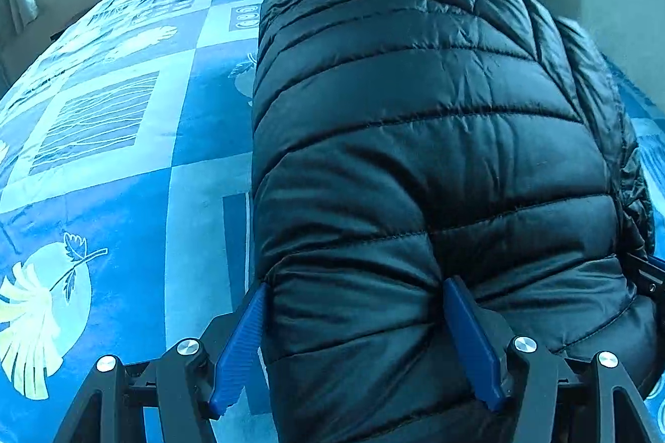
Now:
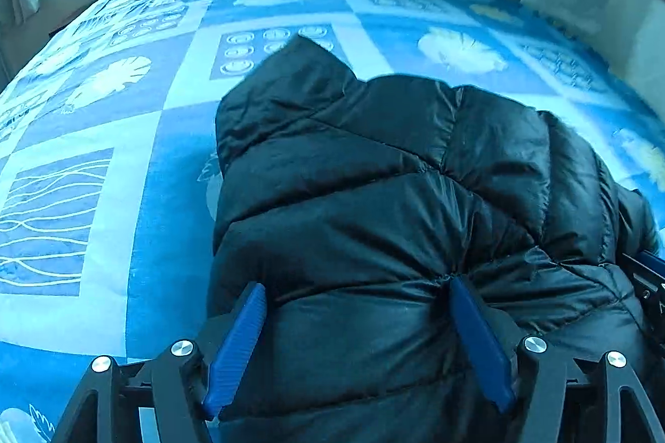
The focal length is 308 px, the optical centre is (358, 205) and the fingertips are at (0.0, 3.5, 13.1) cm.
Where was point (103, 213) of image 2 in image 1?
[155, 102]
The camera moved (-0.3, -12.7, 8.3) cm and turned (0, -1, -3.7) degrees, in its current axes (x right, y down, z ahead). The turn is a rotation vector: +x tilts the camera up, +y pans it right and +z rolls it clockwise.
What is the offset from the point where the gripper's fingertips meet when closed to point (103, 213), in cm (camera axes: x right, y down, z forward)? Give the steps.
Match in image 1: (155, 102)
Lens distortion: too large to triangulate
Estimated depth ~ 17.6 cm
Right of the camera ~ -19.6 cm
Down from the camera ~ 0.6 cm
Offset = (right, down, depth) - fingertips = (-19.6, 0.6, 17.6) - (0.0, 3.5, 13.1) = (-19.6, -2.9, 4.5) cm
If I closed now, would that point be between the fingertips? no
